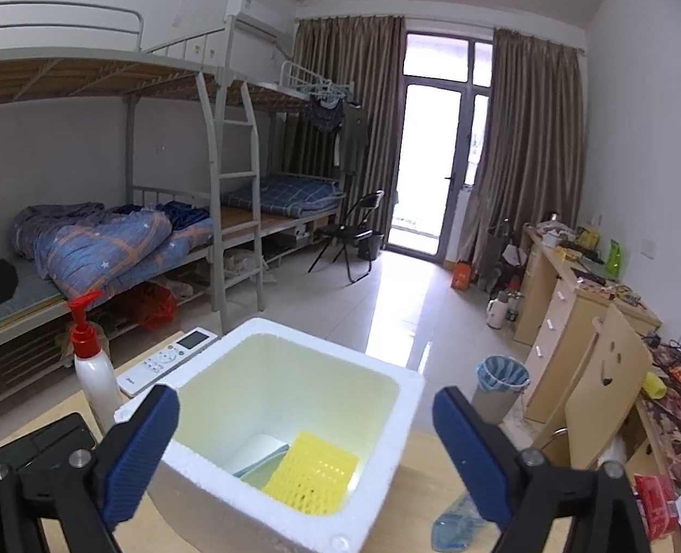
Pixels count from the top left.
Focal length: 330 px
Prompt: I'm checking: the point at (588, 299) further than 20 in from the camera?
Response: yes

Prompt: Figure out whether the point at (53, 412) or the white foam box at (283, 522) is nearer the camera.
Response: The white foam box at (283, 522) is closer to the camera.

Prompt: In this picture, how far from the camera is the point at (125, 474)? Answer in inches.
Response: The point at (125, 474) sits about 2.3 in away.

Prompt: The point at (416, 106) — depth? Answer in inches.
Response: 128.6 in.

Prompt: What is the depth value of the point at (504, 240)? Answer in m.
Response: Roughly 2.762 m from the viewpoint.

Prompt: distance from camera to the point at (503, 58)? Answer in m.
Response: I'd estimate 2.544 m.

